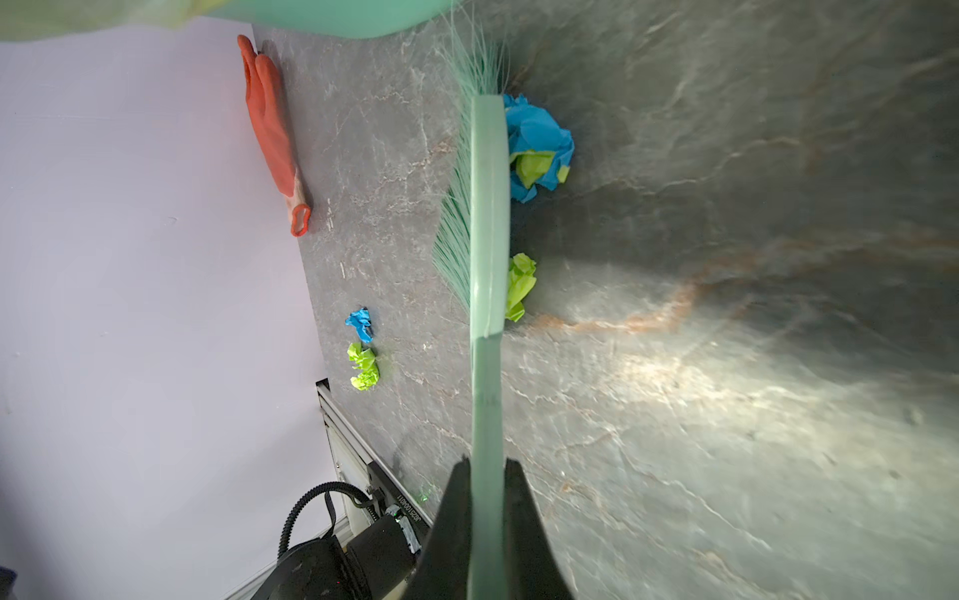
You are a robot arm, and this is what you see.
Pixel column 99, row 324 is 22cm above the table.
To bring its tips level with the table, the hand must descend 8cm.
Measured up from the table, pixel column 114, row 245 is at 19cm.
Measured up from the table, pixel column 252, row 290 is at 6cm.
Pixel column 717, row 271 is 0cm above the table.
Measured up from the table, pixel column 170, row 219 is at 13cm.
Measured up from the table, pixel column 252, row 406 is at 10cm.
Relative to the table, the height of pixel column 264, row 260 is 4cm.
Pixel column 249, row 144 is 2cm above the table.
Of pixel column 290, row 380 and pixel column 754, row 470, pixel column 290, row 380 is higher.
